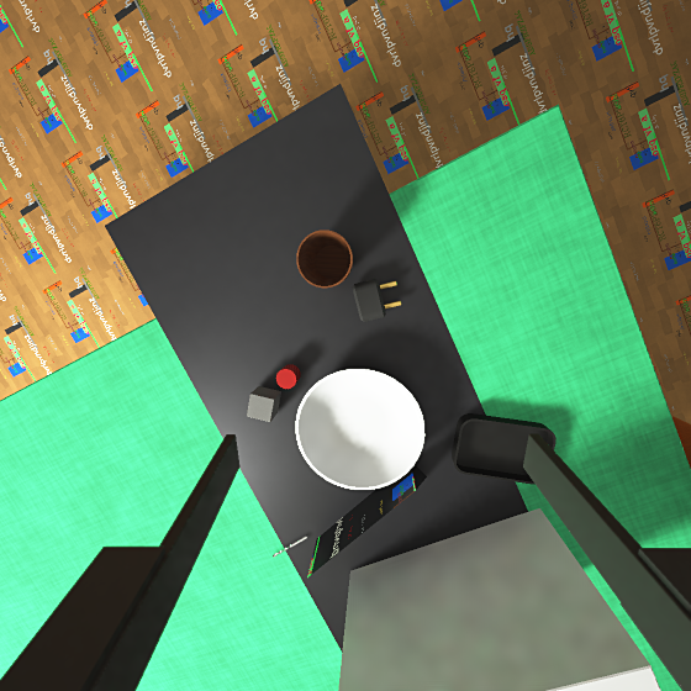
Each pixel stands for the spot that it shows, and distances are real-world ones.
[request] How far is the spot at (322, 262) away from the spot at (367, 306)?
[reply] about 62mm
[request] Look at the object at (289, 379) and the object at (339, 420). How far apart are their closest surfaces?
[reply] about 17mm
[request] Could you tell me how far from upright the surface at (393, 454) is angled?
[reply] about 52°
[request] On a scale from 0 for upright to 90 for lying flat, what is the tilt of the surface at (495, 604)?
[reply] about 0°
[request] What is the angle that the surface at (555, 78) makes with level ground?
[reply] about 0°
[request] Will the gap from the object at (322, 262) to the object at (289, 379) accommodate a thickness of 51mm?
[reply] yes
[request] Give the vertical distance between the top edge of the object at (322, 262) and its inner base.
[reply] about 44mm
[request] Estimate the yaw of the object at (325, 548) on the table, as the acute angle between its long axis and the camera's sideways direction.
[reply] about 45°
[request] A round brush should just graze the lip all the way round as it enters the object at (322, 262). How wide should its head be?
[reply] about 44mm
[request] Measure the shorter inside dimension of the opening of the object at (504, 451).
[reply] about 55mm
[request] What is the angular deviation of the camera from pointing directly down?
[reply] about 12°
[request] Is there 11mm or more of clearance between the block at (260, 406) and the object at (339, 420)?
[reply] yes
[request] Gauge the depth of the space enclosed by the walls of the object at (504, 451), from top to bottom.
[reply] about 12mm
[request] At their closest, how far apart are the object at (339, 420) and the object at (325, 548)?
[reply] about 5mm
